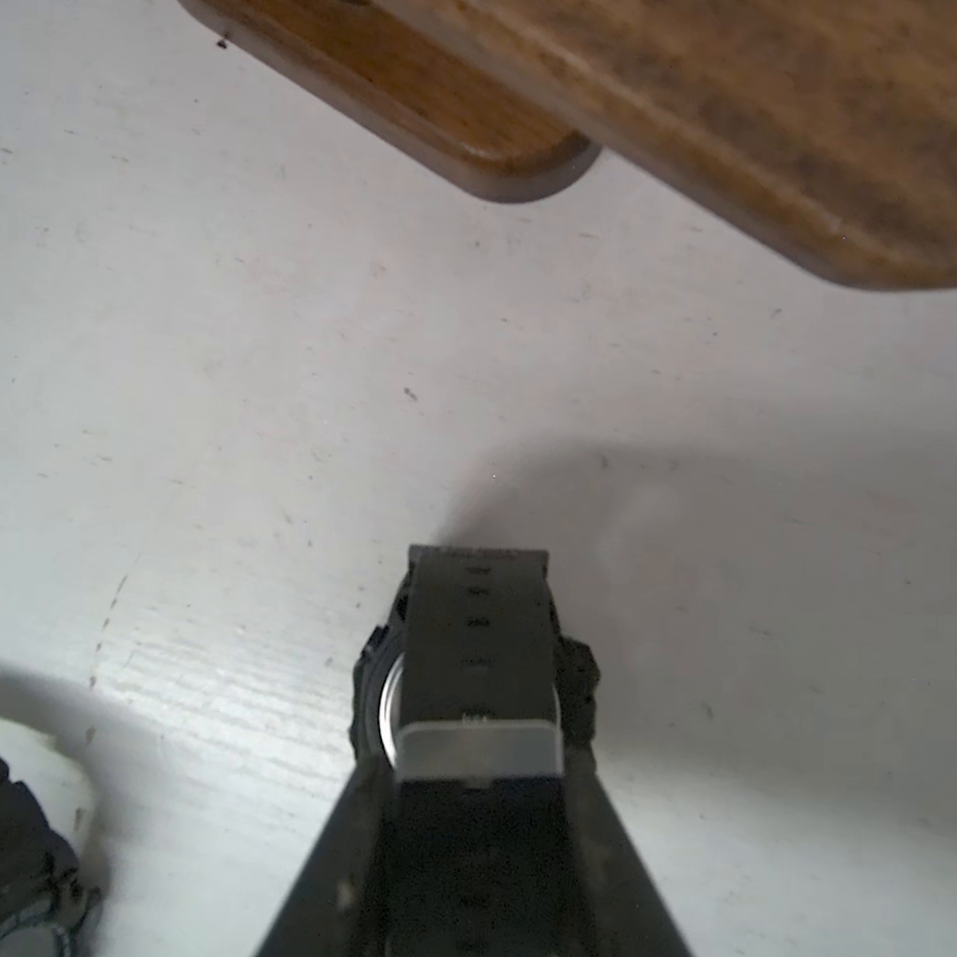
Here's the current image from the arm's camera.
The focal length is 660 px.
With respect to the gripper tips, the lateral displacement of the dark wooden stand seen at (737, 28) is 3.4 cm right.
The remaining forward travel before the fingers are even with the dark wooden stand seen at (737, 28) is 3.2 cm.
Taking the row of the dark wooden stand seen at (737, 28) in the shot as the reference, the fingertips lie below it.
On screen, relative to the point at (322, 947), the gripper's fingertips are higher.
